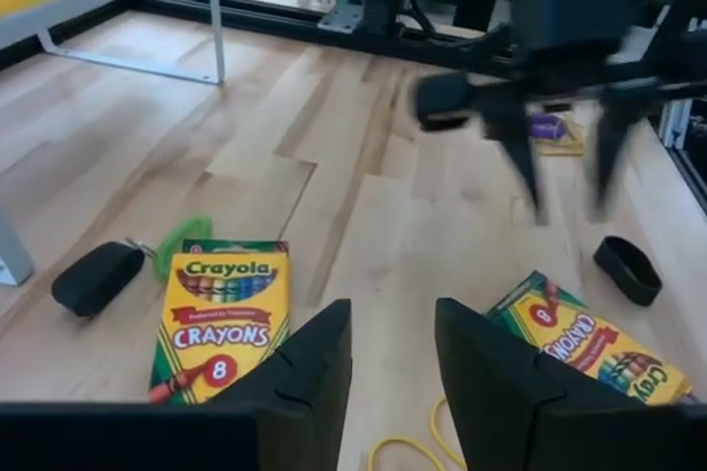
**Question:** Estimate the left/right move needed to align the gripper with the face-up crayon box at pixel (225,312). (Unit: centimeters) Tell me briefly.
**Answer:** Close to 8.7 centimeters left.

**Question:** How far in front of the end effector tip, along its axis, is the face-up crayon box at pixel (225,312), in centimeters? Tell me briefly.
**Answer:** Around 11.8 centimeters to go.

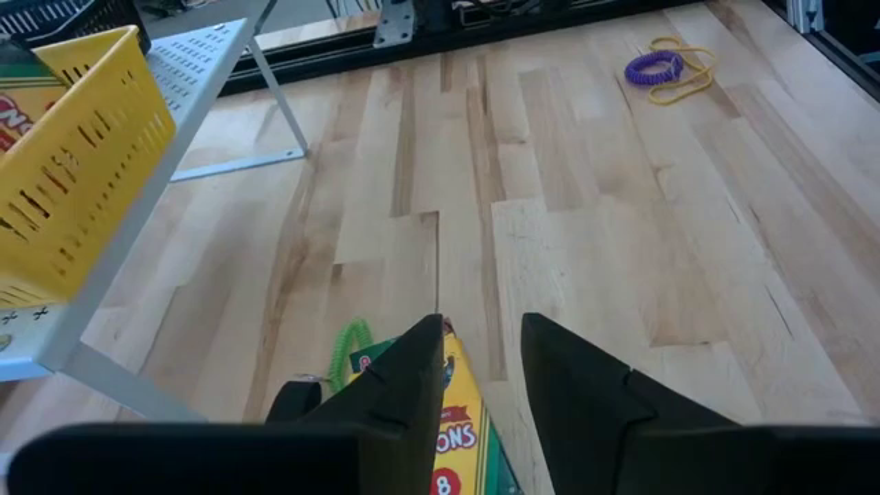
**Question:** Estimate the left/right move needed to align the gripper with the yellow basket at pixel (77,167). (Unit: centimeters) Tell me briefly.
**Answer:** Close to 17.6 centimeters left.

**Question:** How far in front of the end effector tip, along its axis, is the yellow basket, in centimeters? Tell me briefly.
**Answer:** Around 10.3 centimeters to go.

